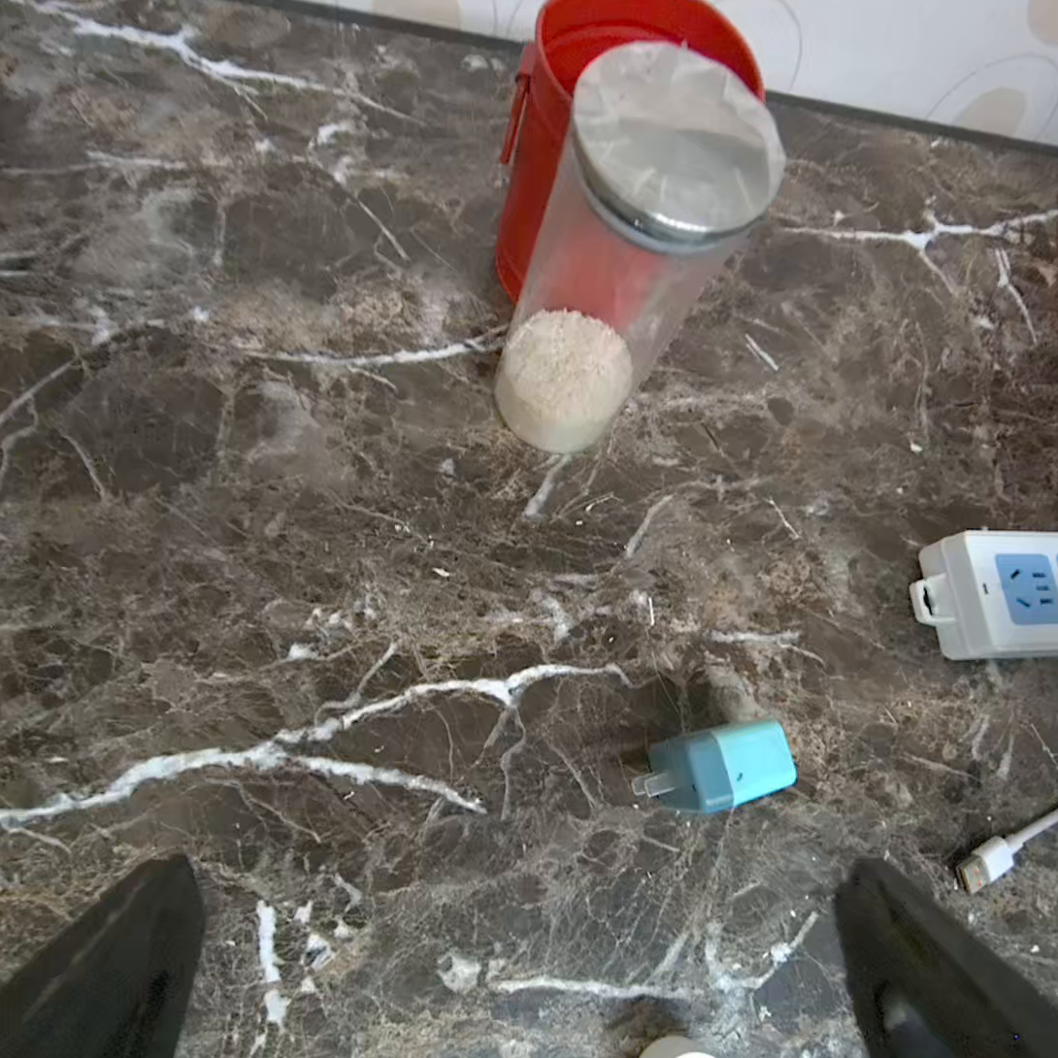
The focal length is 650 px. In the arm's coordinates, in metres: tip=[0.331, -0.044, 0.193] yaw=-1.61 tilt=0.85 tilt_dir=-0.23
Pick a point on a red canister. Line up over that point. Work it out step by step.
Red canister: pixel (607, 12)
Going straight down, the gripper lands at: (417, 826)
Gap right in the picture ≈ 0.059 m
Gap up in the picture ≈ 0.311 m
Picture right, in the arm's axes = (cos(yaw), sin(yaw)) = (cos(-1.61), sin(-1.61)) = (-0.039, -0.999)
Picture up, in the arm's axes = (-sin(yaw), cos(yaw)) = (0.999, -0.039)
Move = gap right × picture right + gap up × picture up = 0.059 × (-0.039, -0.999) + 0.311 × (0.999, -0.039) = (0.308, -0.071) m
Goal = tip + move = (0.331, -0.044) + (0.308, -0.071) = (0.639, -0.115) m
Distance to move = √(0.308² + (-0.071)²) = 0.316 m
Already lined up (within 0.02 m)? 0.316 ≥ 0.02, so no
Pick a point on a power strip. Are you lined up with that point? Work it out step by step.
Power strip: pixel (1014, 594)
Going straight down, the gripper lands at: (417, 826)
Gap right in the picture ≈ 0.288 m
Gap up in the picture ≈ 0.098 m
Picture right, in the arm's axes = (cos(yaw), sin(yaw)) = (cos(-1.61), sin(-1.61)) = (-0.039, -0.999)
Picture up, in the arm's axes = (-sin(yaw), cos(yaw)) = (0.999, -0.039)
Move = gap right × picture right + gap up × picture up = 0.288 × (-0.039, -0.999) + 0.098 × (0.999, -0.039) = (0.087, -0.292) m
Goal = tip + move = (0.331, -0.044) + (0.087, -0.292) = (0.418, -0.336) m
Distance to move = √(0.087² + (-0.292)²) = 0.305 m
Lined up (within 0.02 m)? 0.305 ≥ 0.02, so no
